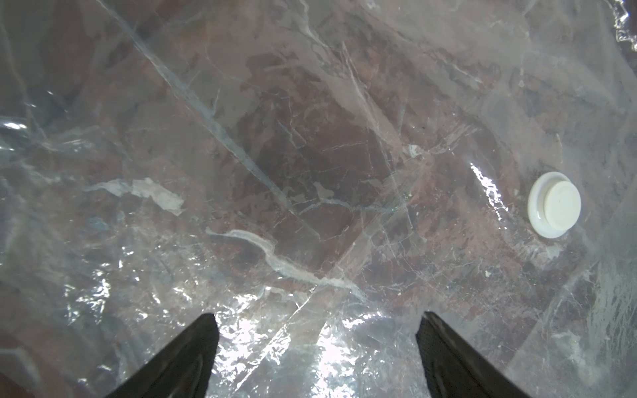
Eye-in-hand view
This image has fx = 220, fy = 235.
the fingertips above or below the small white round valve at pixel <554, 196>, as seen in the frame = below
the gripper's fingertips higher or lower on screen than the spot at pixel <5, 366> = higher
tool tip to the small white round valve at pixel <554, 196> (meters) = 0.226
